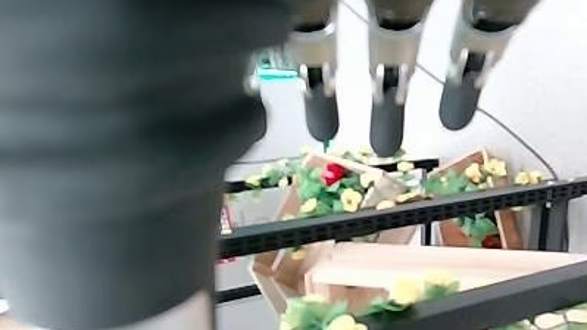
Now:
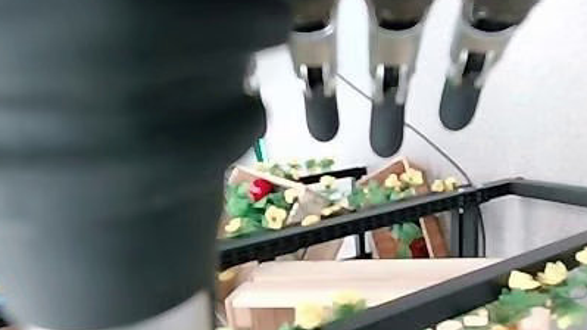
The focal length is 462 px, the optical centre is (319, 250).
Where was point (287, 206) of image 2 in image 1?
[362, 191]
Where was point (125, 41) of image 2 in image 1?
on the gripper
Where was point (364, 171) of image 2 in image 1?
[435, 162]
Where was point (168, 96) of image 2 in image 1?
on the gripper
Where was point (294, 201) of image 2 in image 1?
[370, 185]
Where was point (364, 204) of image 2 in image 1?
[439, 192]
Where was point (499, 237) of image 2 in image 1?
[586, 238]
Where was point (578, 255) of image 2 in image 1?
out of view
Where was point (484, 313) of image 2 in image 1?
out of view
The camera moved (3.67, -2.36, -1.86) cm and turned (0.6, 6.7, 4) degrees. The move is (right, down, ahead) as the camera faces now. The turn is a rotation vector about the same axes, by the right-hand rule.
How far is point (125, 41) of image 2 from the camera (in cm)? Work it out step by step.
In image 1: it moves with the camera, so can't triangulate
Depth ~ 4.9 cm
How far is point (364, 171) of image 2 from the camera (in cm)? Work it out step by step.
In image 1: (435, 162)
Lens distortion: small
With the camera's turn undone = (435, 162) rotated by (-0.6, -6.7, -4) degrees = (373, 163)
Disparity in x = 373 - 364 = 9 px, too small to triangulate
Depth ~ 164.1 cm
